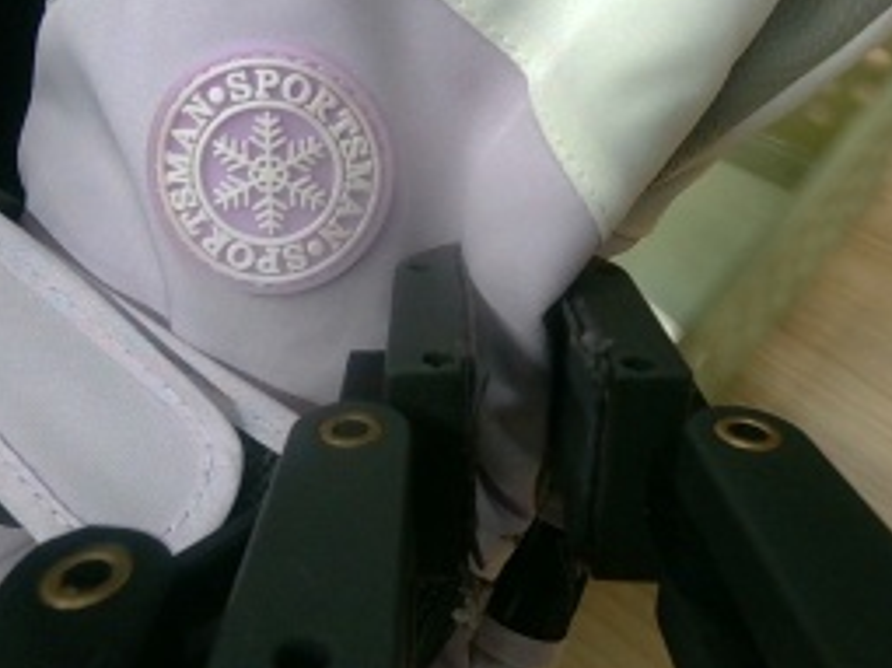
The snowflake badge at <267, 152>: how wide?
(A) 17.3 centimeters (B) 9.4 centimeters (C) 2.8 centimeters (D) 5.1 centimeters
(C)
